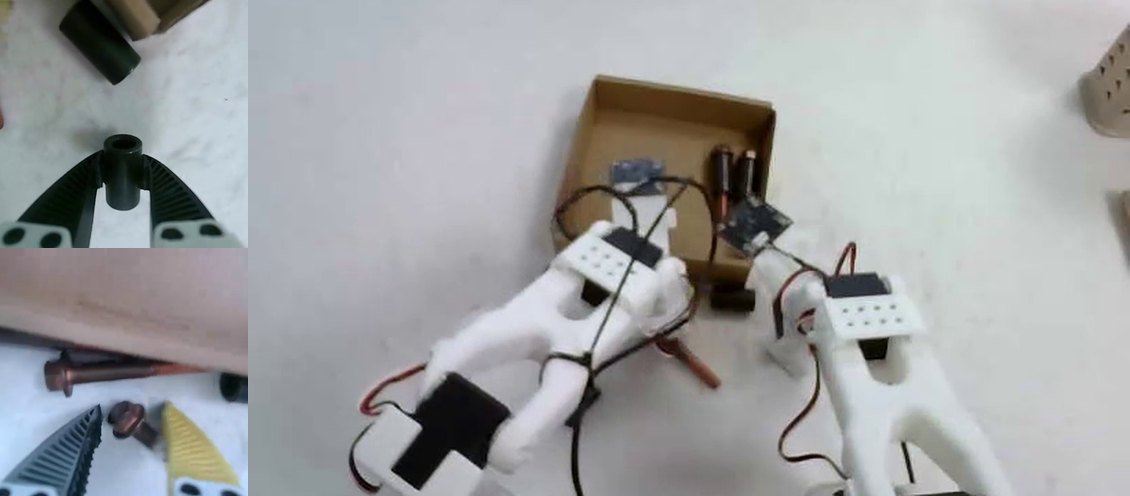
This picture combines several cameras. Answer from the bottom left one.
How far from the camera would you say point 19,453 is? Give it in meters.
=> Approximately 0.133 meters
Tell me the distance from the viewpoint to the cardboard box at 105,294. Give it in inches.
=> Approximately 3.9 inches
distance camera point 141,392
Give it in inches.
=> Approximately 4.7 inches
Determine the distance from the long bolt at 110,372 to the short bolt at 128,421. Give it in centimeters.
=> Approximately 2.5 centimeters
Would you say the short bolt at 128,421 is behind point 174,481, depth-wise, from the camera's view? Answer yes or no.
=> Yes
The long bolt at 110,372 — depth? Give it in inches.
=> Approximately 4.2 inches
